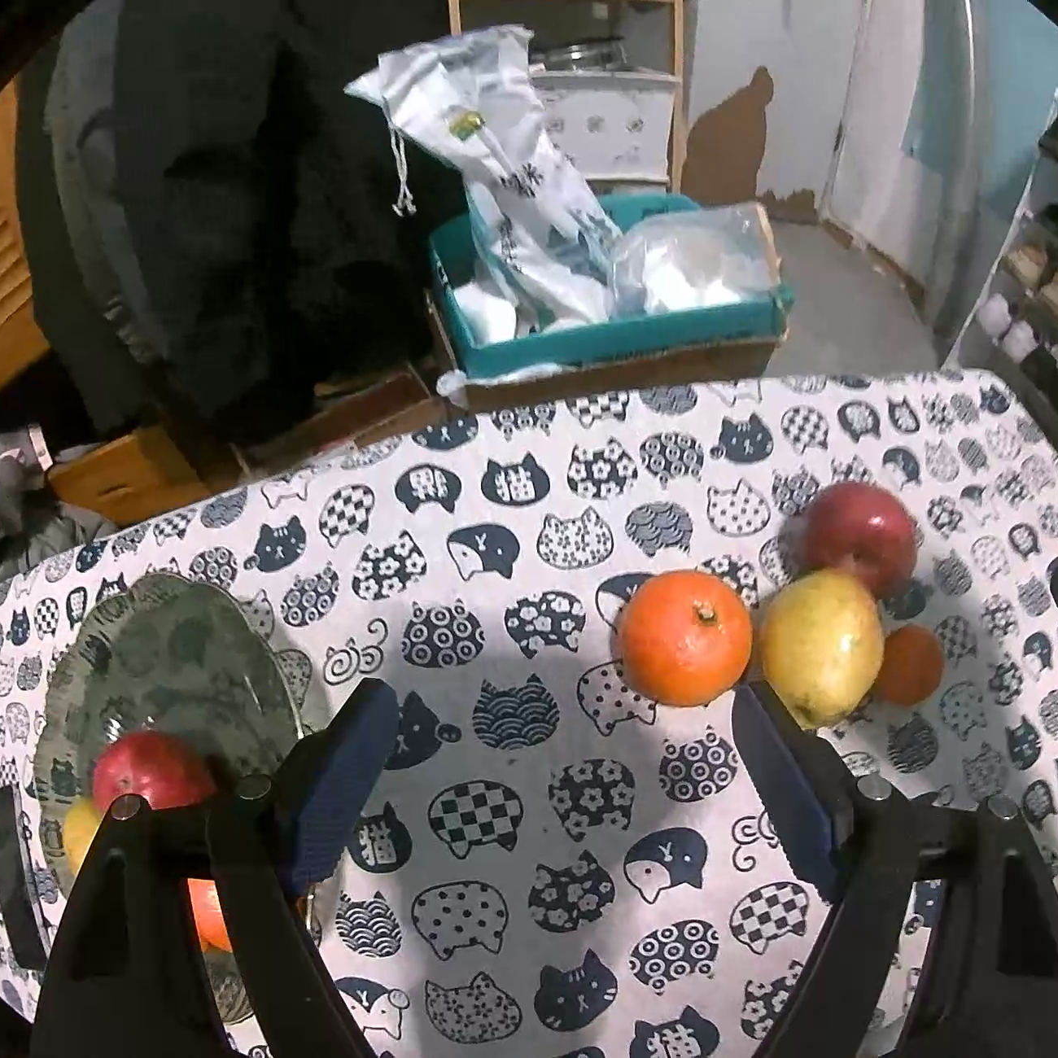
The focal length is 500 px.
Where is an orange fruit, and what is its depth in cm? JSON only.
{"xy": [685, 626], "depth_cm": 20.3}
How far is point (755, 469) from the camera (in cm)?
30.5
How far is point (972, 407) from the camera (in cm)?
33.3
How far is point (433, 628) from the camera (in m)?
0.229
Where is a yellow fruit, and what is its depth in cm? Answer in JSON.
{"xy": [820, 640], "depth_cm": 19.2}
